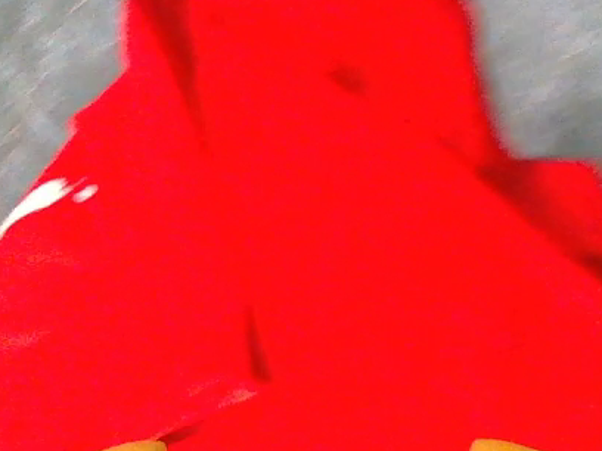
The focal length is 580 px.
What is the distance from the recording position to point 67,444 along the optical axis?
28.4 cm

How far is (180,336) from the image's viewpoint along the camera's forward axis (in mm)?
231

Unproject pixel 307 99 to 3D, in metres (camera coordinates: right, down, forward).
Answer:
(0.002, -0.042, 0.193)

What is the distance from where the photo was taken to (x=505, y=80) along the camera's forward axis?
7.25 inches

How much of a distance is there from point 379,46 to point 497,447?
136 mm

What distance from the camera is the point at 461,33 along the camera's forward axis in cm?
18.1

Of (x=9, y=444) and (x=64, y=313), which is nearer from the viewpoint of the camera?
(x=64, y=313)

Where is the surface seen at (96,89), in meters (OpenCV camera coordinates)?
(-0.091, -0.061, 0.261)

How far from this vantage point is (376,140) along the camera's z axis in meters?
0.184

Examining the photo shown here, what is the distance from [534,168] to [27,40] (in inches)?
9.23

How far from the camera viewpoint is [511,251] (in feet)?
0.561

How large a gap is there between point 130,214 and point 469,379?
149 millimetres

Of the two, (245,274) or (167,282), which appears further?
(167,282)

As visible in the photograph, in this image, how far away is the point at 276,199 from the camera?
205mm

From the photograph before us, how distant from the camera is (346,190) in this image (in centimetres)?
19.2

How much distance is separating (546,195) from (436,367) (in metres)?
0.065

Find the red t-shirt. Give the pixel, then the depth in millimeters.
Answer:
(325, 301), 202 millimeters

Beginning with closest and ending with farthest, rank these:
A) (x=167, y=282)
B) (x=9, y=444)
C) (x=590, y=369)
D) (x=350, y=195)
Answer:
(x=590, y=369) < (x=350, y=195) < (x=167, y=282) < (x=9, y=444)
